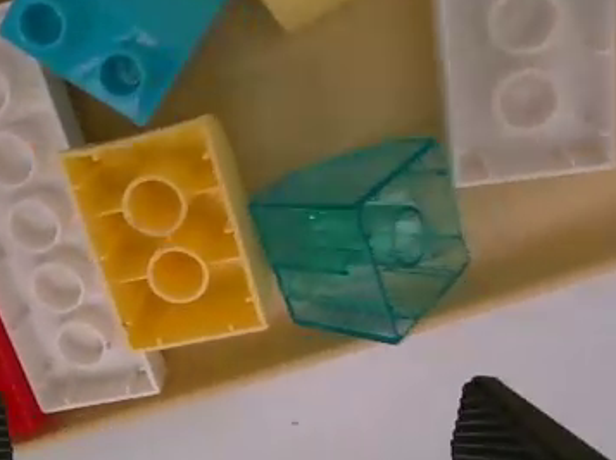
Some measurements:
Should the jaws be shifted right to match up with the yellow-orange block at (159, 197)?
No
Looking at the image, how far left or right of the fingertips is the wooden tray at (347, 83)?
Right 1.0 inches
How much does the wrist need to advance for the fingertips to be even with the wooden tray at (347, 83)?
Approximately 2.9 inches
